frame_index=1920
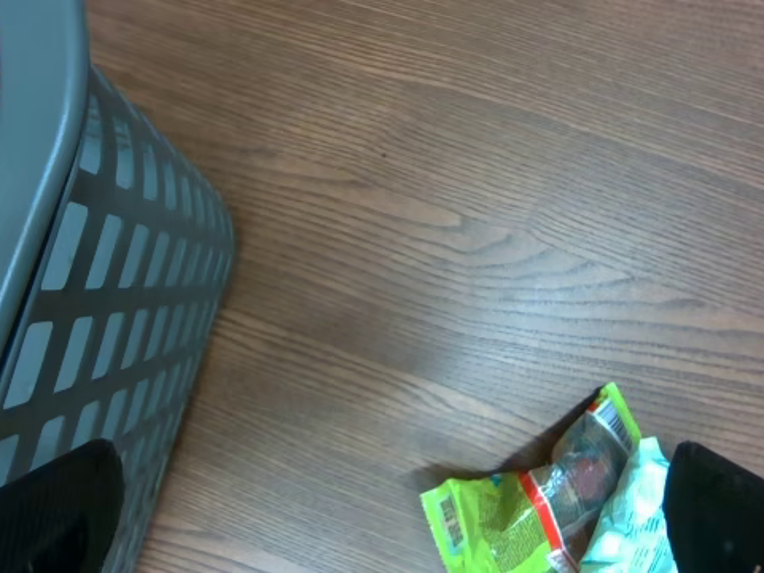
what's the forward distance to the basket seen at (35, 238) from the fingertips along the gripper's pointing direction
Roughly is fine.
3cm
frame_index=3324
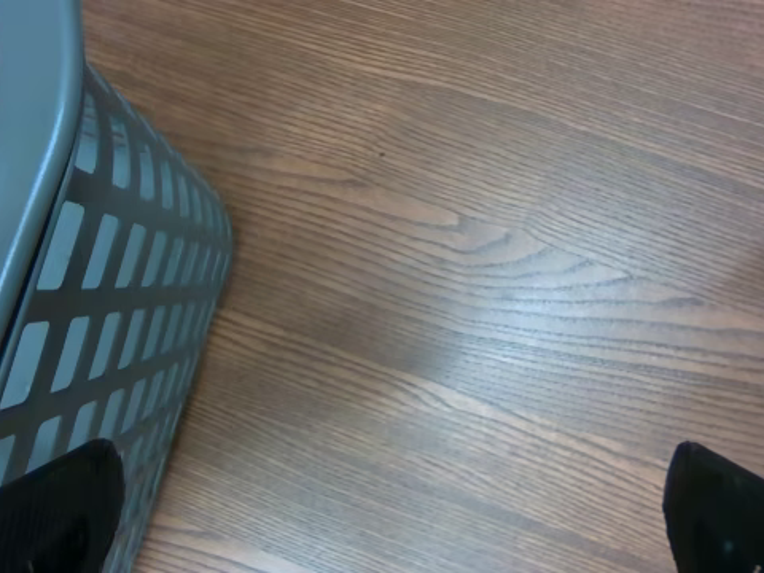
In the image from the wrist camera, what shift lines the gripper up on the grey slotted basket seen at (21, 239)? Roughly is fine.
9cm to the left, 3cm up
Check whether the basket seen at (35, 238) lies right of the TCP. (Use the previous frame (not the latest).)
no
